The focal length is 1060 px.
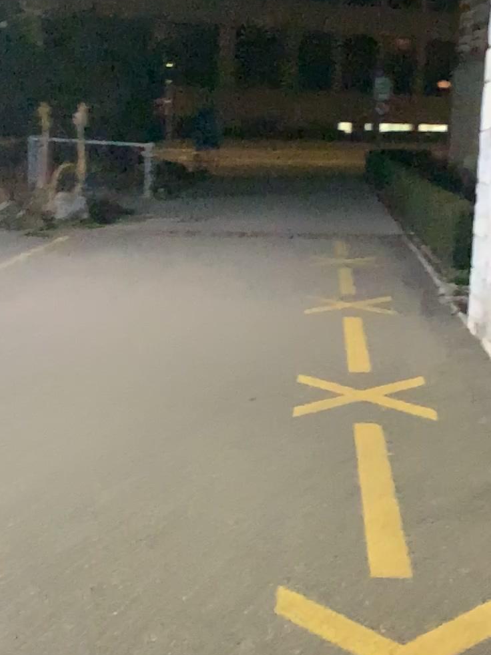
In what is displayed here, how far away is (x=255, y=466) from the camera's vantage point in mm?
4846

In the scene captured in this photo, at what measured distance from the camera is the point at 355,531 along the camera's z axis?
4.09 m

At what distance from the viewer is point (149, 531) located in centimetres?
410

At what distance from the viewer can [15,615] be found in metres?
3.40

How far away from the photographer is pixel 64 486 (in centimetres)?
459

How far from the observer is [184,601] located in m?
3.50

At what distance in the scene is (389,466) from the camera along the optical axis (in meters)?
4.79
